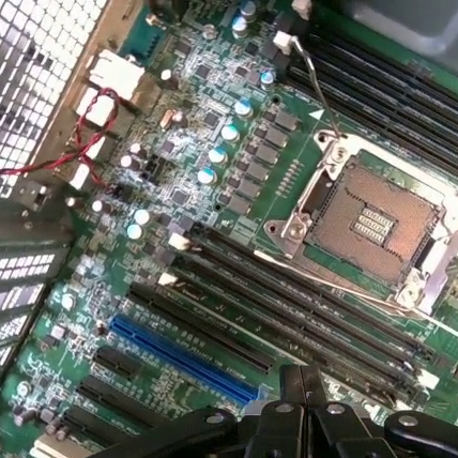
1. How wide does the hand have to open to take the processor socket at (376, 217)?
2.3 inches
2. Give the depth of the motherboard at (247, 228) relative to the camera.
9.2 inches
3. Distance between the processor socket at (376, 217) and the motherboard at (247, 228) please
2.8 inches
